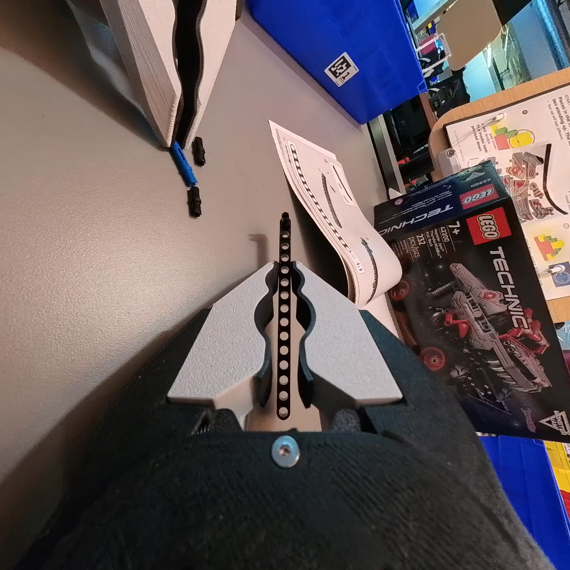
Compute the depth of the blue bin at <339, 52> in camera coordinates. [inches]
11.1in

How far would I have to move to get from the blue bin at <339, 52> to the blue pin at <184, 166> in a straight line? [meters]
0.285m

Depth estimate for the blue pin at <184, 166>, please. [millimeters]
128mm

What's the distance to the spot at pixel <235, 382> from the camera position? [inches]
2.6in

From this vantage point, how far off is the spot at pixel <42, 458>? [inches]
2.8in

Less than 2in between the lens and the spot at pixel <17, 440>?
No

